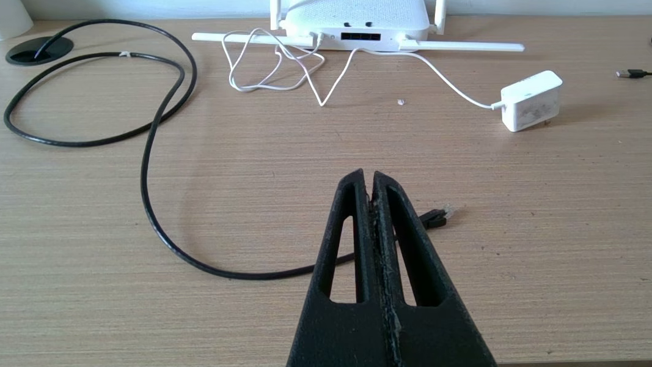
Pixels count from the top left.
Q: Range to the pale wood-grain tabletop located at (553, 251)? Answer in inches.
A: 13.3 in
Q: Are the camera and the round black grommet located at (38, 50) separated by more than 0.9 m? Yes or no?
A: no
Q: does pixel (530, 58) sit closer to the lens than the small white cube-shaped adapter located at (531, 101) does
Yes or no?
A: no
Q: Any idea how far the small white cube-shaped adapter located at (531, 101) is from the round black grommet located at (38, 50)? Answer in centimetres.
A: 66.9 cm
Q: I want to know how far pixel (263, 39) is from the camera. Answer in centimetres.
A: 57.1 cm
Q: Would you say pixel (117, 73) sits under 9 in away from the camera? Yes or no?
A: no
